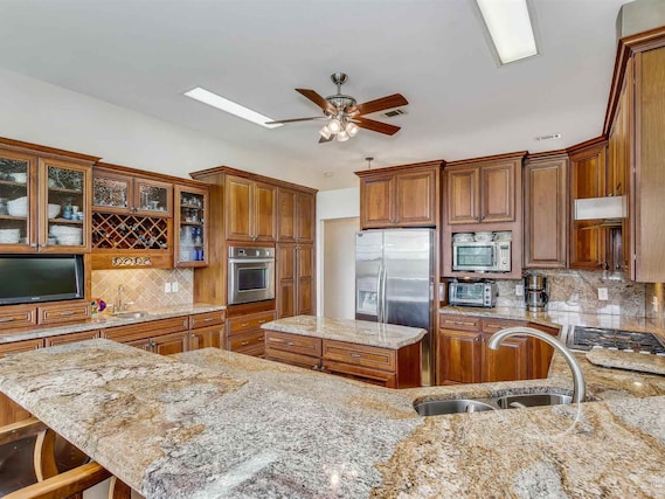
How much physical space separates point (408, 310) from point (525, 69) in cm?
251

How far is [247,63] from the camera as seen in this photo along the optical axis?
2.81m

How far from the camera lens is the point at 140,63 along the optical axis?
282 cm

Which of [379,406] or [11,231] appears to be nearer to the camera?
[379,406]

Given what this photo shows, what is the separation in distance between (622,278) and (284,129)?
12.7 ft

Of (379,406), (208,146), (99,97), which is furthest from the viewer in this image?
(208,146)

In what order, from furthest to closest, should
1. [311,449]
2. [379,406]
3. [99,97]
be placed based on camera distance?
[99,97] > [379,406] > [311,449]

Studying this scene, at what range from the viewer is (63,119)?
331cm

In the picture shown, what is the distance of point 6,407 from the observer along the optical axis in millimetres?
2498

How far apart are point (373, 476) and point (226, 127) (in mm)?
4237

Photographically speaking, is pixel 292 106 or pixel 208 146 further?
pixel 208 146

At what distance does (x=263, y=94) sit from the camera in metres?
3.31

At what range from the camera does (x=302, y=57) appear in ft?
8.93

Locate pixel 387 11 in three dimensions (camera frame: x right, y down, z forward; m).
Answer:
(0.33, -1.45, 2.21)

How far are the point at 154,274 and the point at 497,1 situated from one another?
387 cm

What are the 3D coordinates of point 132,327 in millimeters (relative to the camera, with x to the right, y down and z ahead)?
(-1790, 703, 3260)

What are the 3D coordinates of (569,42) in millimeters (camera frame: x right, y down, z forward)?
(1610, -1403, 2476)

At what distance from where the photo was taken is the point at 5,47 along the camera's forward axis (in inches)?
104

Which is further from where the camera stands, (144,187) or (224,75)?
(144,187)

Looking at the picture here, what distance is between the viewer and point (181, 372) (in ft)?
4.21

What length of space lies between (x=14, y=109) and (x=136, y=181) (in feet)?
3.40

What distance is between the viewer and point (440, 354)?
3937mm

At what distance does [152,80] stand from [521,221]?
3771mm
